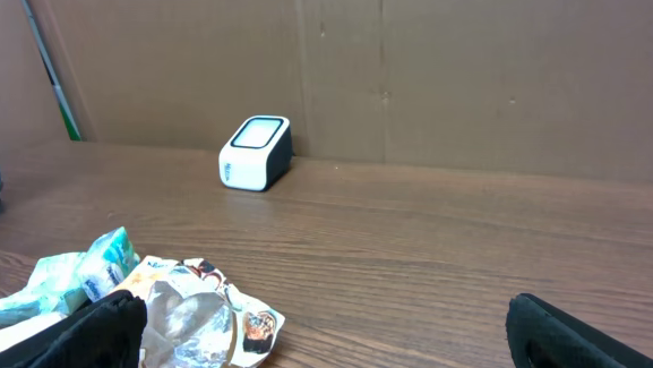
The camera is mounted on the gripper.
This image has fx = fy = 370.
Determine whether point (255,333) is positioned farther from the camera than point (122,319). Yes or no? yes
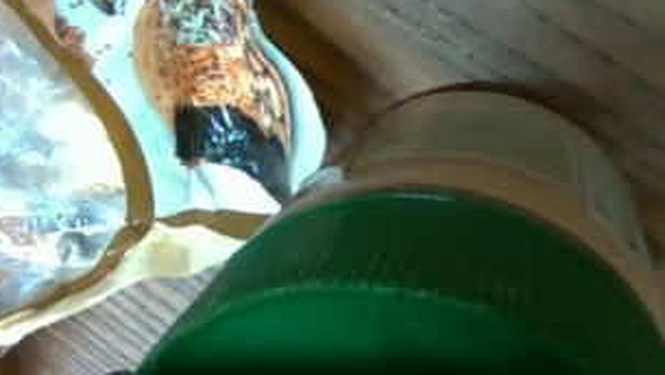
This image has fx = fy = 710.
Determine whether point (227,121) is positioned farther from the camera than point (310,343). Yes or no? yes
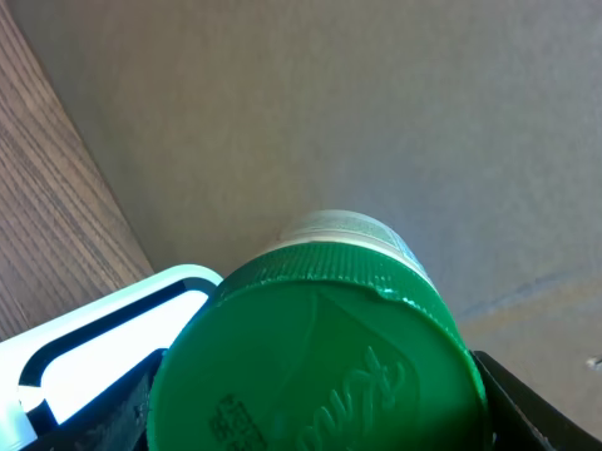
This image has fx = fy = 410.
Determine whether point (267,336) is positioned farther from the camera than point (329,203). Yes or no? no
